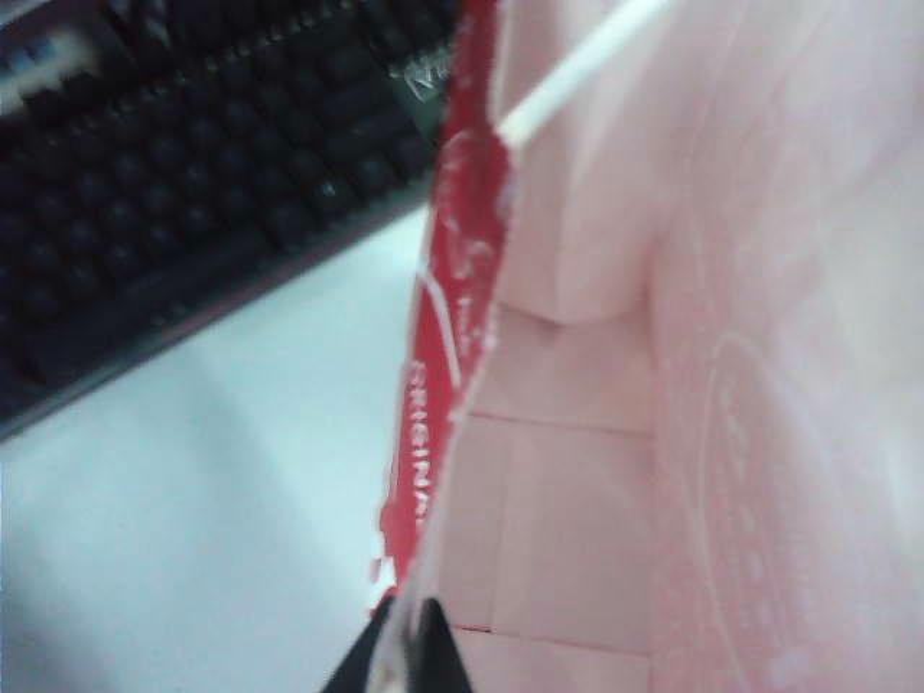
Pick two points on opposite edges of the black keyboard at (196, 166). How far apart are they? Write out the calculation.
True span ≈ 14.8 cm
Endpoints: (126, 40), (264, 288)
Apparent span = √((264 − 126)² + (288 − 40)²) = 284 px
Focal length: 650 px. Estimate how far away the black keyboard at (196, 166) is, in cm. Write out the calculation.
Depth = focal length × true span ÷ apparent span = 650 × 14.8 ÷ 284 = 33.9 cm
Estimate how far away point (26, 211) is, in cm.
31.2
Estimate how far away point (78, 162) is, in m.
0.322
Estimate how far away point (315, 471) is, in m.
0.323
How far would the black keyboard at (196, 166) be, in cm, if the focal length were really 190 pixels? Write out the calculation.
Depth = focal length × true span ÷ apparent span = 190 × 14.8 ÷ 284 = 9.9 cm
